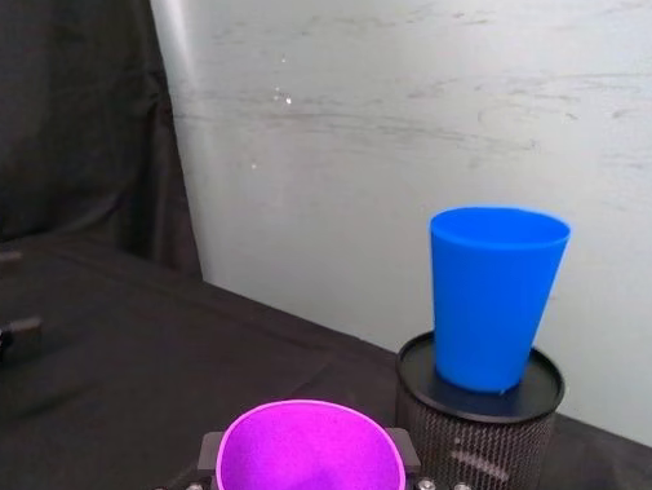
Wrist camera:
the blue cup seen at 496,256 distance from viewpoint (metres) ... 0.22
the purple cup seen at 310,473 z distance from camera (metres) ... 0.17
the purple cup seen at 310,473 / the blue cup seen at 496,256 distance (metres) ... 0.12
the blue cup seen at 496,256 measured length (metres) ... 0.10
